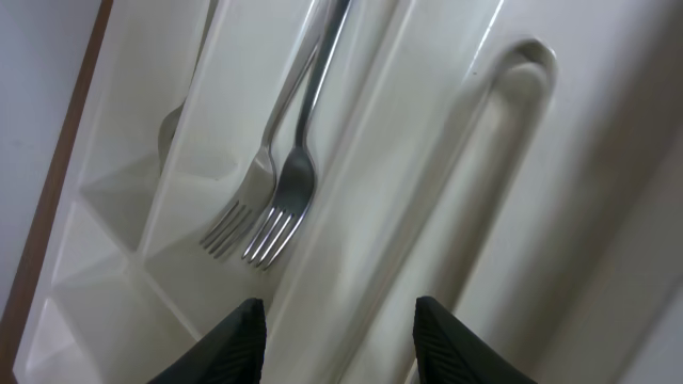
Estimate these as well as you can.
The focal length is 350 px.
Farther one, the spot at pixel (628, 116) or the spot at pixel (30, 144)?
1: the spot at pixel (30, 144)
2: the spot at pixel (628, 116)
1

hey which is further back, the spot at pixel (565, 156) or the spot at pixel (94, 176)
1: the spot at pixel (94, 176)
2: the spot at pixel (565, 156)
1

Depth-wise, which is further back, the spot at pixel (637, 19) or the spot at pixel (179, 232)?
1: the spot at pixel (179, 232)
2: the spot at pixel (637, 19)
1

